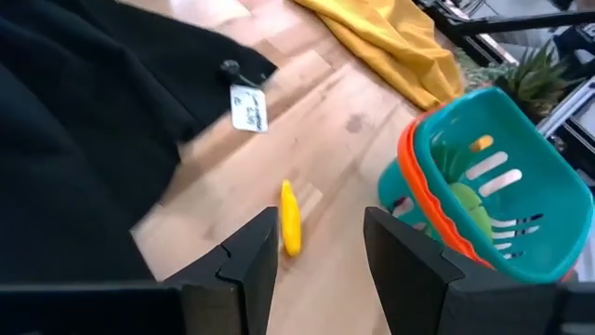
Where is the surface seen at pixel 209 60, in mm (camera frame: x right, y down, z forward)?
(-90, -111, 302)

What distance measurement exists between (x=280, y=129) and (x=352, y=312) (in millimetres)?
183

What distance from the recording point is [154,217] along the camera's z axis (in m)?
0.222

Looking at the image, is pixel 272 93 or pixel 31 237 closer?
pixel 31 237

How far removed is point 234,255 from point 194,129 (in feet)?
0.724

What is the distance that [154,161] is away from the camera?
0.228 meters

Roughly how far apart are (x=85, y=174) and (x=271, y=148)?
15.4cm

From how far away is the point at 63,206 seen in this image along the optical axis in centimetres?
17.8

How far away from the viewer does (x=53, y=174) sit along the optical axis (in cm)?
18.2

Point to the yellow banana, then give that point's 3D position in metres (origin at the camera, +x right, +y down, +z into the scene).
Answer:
(290, 219), at (-0.007, 0.041, 0.253)

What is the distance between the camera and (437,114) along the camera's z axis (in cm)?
25.9

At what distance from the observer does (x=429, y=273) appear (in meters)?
0.064

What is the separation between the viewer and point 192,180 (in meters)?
0.247

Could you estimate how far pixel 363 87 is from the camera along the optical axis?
0.408 metres

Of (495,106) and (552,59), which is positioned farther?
(552,59)

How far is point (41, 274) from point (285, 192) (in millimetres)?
170

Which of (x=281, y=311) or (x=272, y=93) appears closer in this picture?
(x=281, y=311)

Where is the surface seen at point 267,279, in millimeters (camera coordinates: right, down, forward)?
(-9, 30, 83)
